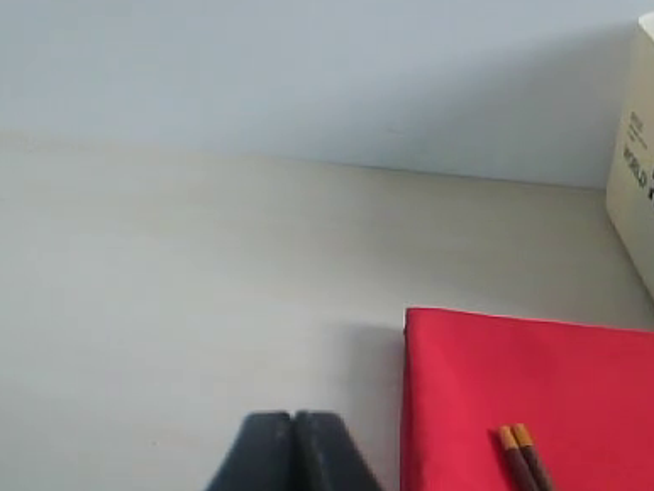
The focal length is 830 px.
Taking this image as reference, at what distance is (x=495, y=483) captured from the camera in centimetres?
37.4

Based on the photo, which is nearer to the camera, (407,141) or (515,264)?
(515,264)

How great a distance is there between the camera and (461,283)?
0.546 metres

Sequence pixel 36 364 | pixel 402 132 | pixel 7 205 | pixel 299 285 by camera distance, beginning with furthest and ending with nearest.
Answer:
1. pixel 402 132
2. pixel 7 205
3. pixel 299 285
4. pixel 36 364

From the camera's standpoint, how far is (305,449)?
0.103 metres

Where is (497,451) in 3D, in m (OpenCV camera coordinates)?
(0.079, 0.095, 0.390)

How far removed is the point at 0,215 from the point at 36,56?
17.0cm

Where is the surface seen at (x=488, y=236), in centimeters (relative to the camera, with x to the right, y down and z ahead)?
(11.7, -0.7, 60.9)

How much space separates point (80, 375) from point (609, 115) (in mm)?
445

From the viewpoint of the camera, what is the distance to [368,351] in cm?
47.5

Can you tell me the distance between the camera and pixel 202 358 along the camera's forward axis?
46.1cm

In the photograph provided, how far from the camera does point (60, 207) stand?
1.989 ft

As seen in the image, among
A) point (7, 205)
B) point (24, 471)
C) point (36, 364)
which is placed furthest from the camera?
point (7, 205)

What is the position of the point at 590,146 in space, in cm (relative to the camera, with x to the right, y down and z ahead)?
(20.8, -7.8, 67.3)

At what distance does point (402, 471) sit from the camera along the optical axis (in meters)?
0.394

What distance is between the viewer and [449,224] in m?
0.623

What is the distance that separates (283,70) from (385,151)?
107mm

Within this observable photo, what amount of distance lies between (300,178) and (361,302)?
0.186 meters

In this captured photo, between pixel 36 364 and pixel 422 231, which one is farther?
pixel 422 231

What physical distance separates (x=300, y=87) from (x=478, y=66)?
0.140 m

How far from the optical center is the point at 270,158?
0.705m

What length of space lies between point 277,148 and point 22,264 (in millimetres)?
248

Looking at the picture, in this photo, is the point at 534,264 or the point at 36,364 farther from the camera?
the point at 534,264
